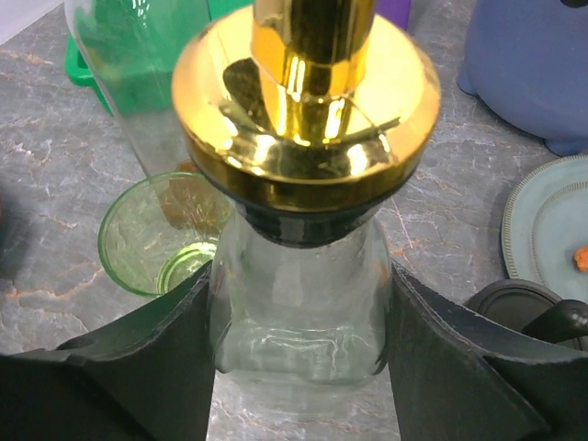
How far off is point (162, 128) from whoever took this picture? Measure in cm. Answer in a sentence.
The range from the camera to point (162, 128) is 22.4 cm.

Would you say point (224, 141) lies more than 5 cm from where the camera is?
yes

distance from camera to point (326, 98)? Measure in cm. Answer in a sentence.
From the lens, point (326, 98) is about 6.3 cm away.

